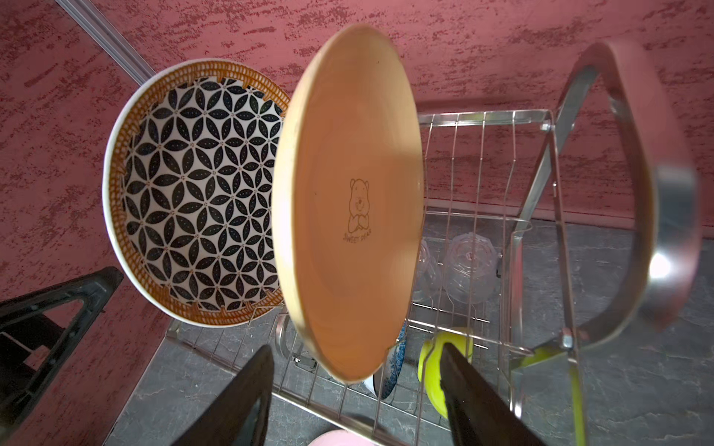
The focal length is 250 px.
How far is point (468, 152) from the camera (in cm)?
45.6
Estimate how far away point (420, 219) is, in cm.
23.7
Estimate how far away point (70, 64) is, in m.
0.473
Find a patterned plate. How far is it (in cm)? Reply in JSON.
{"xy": [192, 147], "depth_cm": 19.9}
